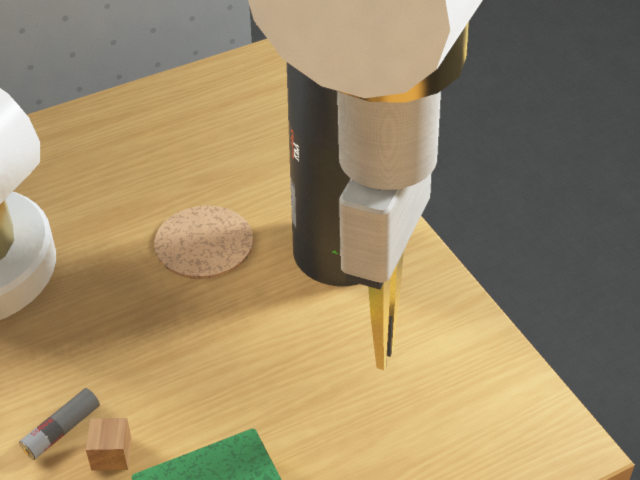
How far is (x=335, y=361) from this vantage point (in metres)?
0.911

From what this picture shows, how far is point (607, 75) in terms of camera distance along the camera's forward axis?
2537mm

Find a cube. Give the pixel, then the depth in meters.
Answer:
(108, 444), 0.824 meters

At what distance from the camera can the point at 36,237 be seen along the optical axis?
963mm

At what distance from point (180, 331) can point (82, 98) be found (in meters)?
0.335

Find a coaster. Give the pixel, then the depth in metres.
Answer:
[203, 242], 1.001 metres

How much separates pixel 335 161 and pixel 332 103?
0.057 m

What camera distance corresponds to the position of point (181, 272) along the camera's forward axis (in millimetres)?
976

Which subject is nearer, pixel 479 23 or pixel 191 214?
pixel 191 214

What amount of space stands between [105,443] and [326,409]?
0.564 feet

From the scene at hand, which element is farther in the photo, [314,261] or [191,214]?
[191,214]

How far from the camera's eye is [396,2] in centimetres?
52.2

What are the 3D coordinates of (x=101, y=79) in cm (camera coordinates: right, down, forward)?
(-24.1, -17.7, 124.1)

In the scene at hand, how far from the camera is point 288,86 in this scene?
85.4cm

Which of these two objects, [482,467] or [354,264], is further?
[482,467]

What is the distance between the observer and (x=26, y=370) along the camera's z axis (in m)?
0.907

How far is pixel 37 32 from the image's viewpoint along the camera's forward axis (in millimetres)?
1164

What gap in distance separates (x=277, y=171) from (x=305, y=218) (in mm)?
155

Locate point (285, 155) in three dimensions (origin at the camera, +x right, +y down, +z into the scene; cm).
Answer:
(-3.3, -8.2, 108.8)
